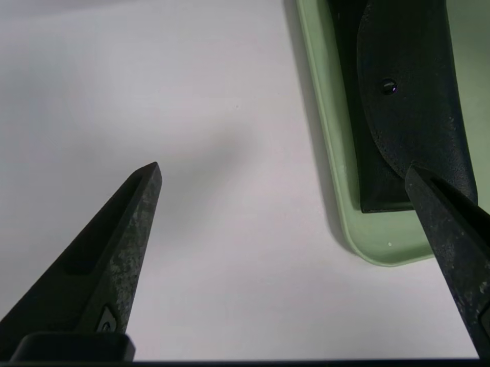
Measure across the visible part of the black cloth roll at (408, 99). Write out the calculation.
True span ≈ 6.8 cm
Edge pixels: (349, 109), (457, 92)
Span in the image = √((457 − 349)² + (109 − 92)²) = 109 px
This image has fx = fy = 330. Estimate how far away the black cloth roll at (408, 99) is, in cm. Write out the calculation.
Distance = focal length × true span / span in the image = 330 × 6.8 / 109 = 20.6 cm
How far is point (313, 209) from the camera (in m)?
0.241
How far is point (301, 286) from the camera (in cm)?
24.1
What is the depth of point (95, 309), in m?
0.070
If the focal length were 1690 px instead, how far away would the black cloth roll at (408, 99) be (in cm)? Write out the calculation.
Distance = focal length × true span / span in the image = 1690 × 6.8 / 109 = 105.4 cm
